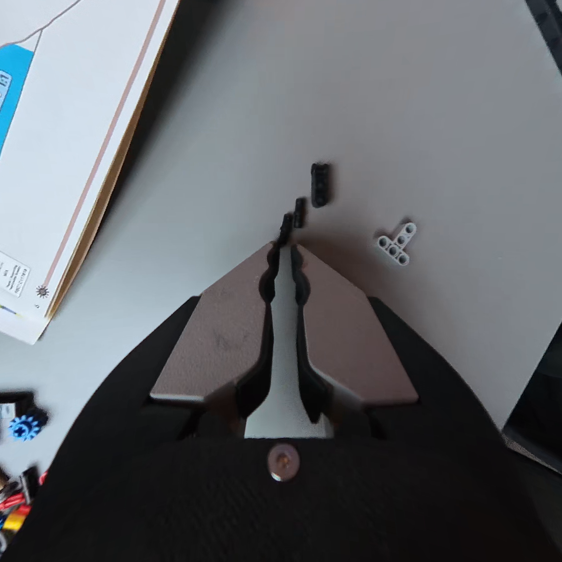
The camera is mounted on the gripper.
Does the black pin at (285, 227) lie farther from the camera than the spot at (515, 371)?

no

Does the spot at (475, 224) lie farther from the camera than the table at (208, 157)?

yes

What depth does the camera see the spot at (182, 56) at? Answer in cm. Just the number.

13.5

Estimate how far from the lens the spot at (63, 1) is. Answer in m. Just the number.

0.102

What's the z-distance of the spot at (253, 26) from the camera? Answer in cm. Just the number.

13.7

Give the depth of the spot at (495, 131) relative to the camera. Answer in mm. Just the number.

162

